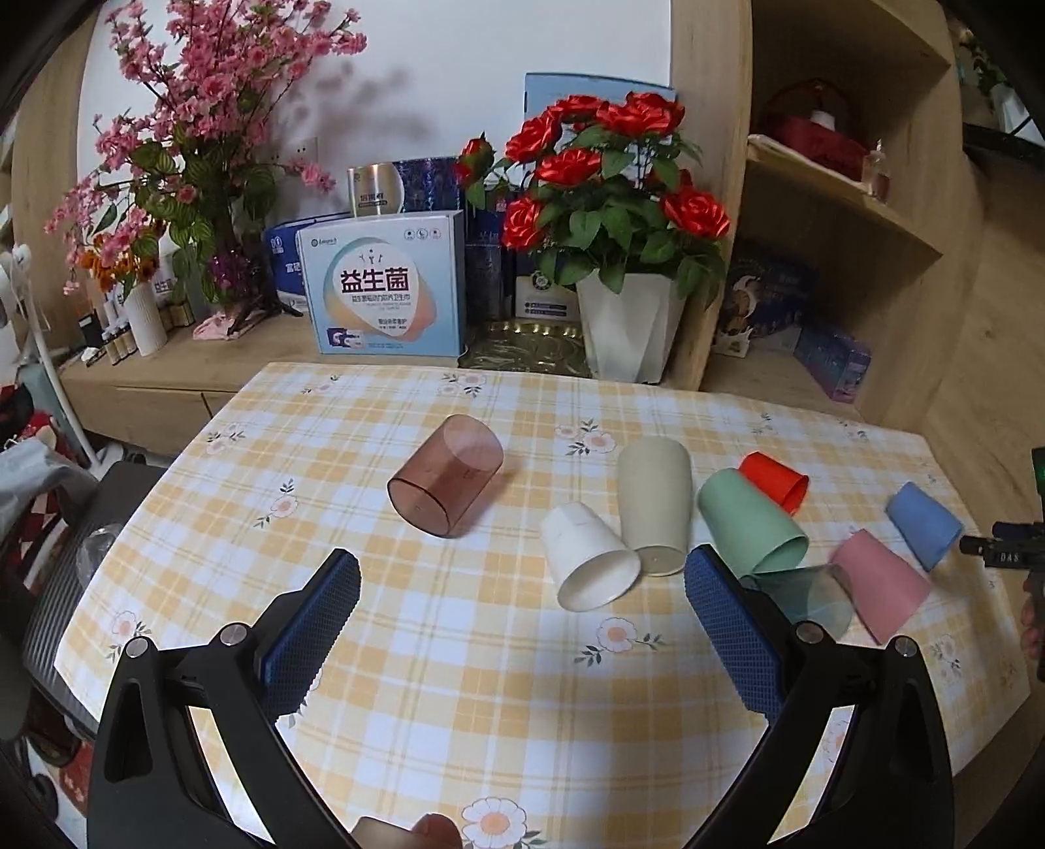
Judged by actual dimensions rather than image size, the smaller of the light-blue box at (x=383, y=278) and the white cup at (x=596, y=582) is the white cup.
If the robot picked up the light-blue box at (x=383, y=278), it would carry it to the white cup at (x=596, y=582) by moving it to the right in the frame.
The depth of the light-blue box at (x=383, y=278) relative to the white cup at (x=596, y=582), from the camera's perspective: farther.
Toward the light-blue box at (x=383, y=278), the green cup at (x=756, y=537) must move in the image in this vertical direction: up.
Which way the light-blue box at (x=383, y=278) moves to reach the beige cup at (x=654, y=479), left or right in the image: right.
